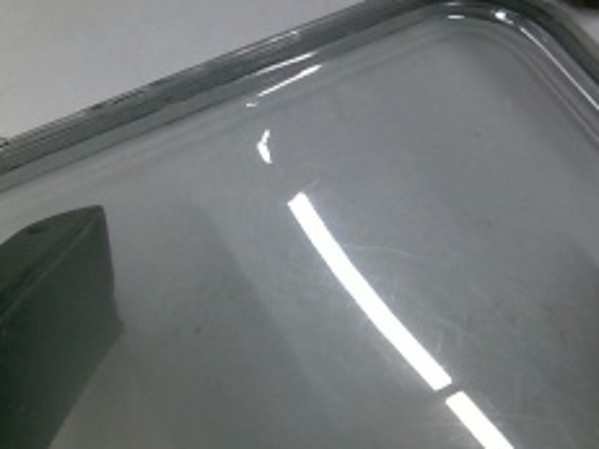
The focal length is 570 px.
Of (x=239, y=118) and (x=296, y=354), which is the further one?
(x=239, y=118)

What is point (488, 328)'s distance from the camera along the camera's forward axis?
10.2cm

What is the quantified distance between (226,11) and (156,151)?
0.043 m

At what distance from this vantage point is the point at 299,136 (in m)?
0.121

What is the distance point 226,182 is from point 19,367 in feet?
0.199

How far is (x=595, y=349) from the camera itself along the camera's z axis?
99mm

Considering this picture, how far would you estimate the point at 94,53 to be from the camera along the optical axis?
0.445ft

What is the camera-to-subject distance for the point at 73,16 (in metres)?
0.141

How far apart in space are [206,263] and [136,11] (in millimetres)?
72

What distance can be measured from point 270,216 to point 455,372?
0.149 ft

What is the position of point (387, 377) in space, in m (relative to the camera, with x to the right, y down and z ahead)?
(0.016, 0.027, 0.100)

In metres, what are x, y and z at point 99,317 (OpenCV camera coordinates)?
(-0.030, 0.014, 0.088)

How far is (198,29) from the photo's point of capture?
13.7 cm

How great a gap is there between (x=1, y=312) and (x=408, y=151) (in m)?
0.082

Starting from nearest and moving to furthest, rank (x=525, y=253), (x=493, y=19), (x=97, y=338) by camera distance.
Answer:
(x=97, y=338) < (x=525, y=253) < (x=493, y=19)

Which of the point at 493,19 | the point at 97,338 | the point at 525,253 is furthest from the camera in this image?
the point at 493,19

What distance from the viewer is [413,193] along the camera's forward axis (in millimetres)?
114

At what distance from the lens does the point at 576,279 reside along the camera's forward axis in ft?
0.343

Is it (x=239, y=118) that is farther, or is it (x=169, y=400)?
(x=239, y=118)

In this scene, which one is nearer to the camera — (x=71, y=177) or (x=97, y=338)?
(x=97, y=338)

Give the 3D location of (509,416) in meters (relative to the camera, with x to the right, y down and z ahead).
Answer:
(0.036, 0.033, 0.096)

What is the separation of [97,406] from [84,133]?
0.057 meters

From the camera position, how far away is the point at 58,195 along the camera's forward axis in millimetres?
119
